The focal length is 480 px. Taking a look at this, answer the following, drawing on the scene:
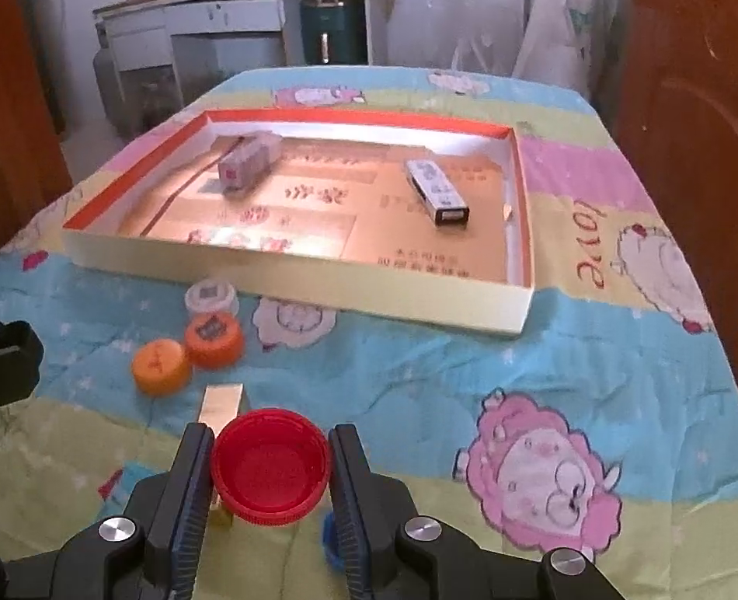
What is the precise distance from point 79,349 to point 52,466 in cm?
7.9

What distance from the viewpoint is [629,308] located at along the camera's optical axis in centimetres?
26.8

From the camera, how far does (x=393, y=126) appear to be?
1.366 feet

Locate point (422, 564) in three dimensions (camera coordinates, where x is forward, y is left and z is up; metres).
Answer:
(0.074, -0.011, -0.045)

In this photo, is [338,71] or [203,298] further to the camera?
[338,71]

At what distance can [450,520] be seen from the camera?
0.172m

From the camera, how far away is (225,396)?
0.641 feet

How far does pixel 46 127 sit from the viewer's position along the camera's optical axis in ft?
1.161

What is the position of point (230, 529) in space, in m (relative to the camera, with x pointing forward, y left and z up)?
(0.166, 0.051, -0.090)

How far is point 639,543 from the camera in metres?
0.160

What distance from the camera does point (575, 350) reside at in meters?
0.242

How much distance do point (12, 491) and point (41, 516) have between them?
0.024 meters

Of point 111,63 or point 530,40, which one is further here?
point 111,63

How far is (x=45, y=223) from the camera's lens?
1.114 ft

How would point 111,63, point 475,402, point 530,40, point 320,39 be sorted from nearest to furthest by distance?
point 475,402, point 530,40, point 320,39, point 111,63

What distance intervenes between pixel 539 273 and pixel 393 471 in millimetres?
166

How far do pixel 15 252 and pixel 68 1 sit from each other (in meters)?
2.775

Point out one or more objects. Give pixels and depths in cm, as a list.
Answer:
- red bottle cap (272,465): 11.5 cm
- gold bar box (223,402): 19.3 cm
